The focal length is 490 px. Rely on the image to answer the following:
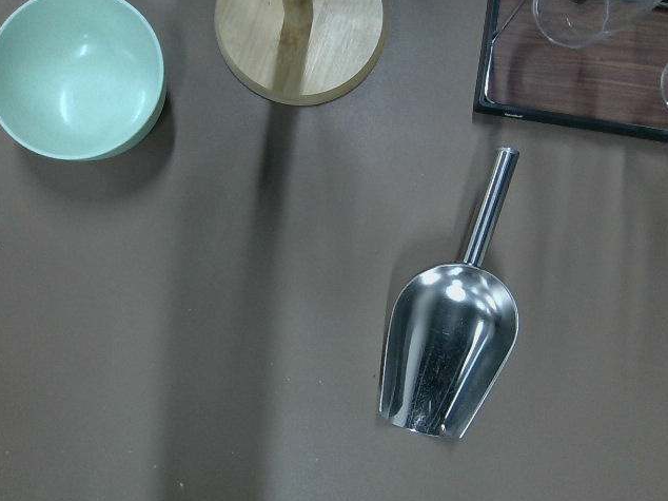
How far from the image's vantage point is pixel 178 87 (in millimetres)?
425

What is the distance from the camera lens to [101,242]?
1.362 ft

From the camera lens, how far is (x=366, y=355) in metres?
0.41

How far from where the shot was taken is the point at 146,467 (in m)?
0.40

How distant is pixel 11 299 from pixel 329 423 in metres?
0.29

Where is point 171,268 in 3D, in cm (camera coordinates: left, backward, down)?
(13.8, -41.5, 1.5)

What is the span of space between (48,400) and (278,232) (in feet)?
0.78

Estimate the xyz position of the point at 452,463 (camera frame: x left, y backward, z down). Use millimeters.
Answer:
(-99, -408, 178)

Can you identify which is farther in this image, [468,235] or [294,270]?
[294,270]

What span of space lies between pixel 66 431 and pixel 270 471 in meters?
0.17

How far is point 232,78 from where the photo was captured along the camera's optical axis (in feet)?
1.40

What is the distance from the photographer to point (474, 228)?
377mm

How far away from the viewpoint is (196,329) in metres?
0.41

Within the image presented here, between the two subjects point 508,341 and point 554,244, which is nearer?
point 508,341

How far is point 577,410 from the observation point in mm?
413

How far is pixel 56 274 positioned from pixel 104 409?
0.12m

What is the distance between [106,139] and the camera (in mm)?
410

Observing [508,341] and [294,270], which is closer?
[508,341]

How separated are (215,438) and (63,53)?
1.132ft

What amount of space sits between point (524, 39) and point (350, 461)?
39.3 centimetres

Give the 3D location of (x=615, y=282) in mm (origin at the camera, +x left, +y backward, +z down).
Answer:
(-244, -421, 27)
